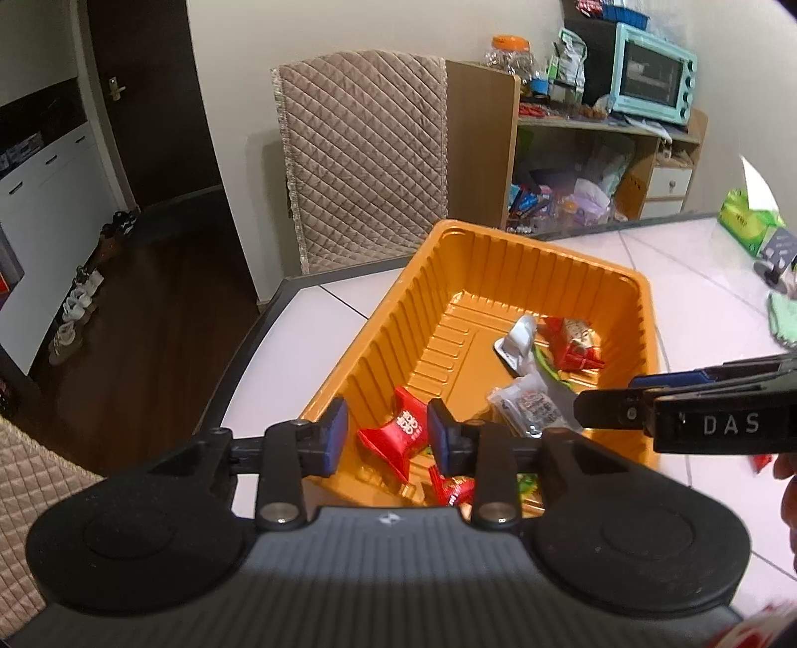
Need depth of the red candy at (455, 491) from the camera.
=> 208mm
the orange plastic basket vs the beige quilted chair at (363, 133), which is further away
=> the beige quilted chair
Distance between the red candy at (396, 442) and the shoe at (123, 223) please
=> 2735mm
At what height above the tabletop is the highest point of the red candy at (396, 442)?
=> 35mm
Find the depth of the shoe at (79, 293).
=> 1502mm
